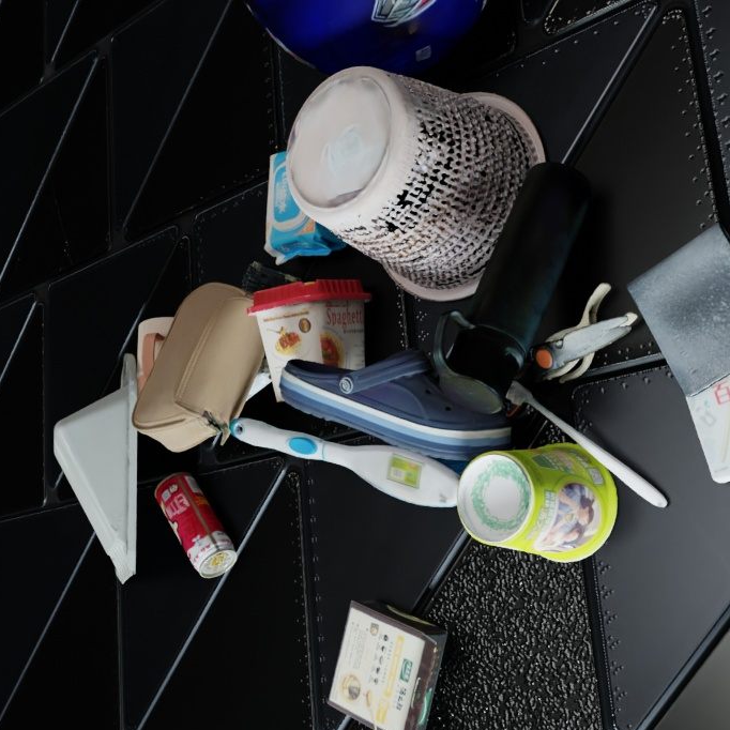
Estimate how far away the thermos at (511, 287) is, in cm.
87.9
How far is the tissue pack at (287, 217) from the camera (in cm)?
115.1
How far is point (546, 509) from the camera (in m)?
0.824
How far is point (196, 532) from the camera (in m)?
1.185
